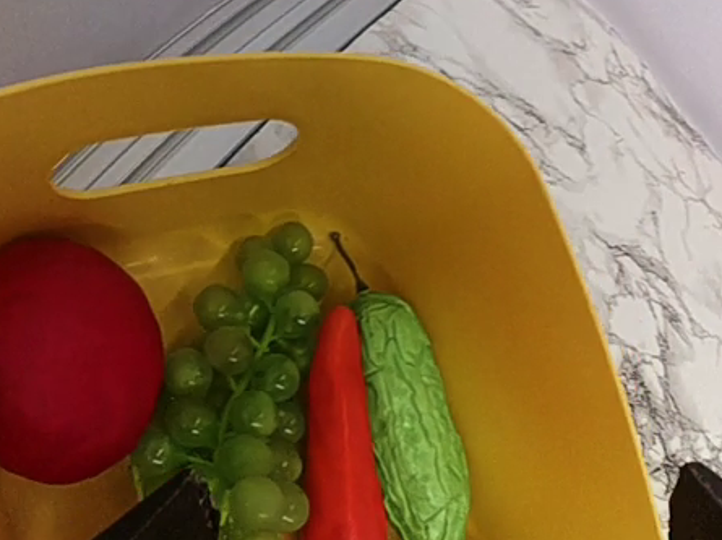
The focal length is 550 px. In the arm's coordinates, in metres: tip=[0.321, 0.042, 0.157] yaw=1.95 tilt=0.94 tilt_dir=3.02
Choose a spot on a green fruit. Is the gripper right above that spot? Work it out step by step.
Green fruit: pixel (187, 370)
Spot straight below the gripper: (279, 460)
Offset right in the image: about -0.033 m
Offset up in the image: about 0.030 m
Image right, in the arm's axes = (cos(yaw), sin(yaw)) = (cos(1.95), sin(1.95)) = (-0.370, 0.929)
Image up, in the arm's axes = (-sin(yaw), cos(yaw)) = (-0.929, -0.370)
Move = offset right * image right + offset up * image up = -0.033 * (-0.370, 0.929) + 0.030 * (-0.929, -0.370) = (-0.016, -0.042) m
Target = tip + move = (0.321, 0.042) + (-0.016, -0.042) = (0.305, 0.000) m
Length of the move = sqrt((-0.016)^2 + (-0.042)^2) = 0.045 m
Lined up (within 0.02 m)? 0.045 >= 0.02, so no
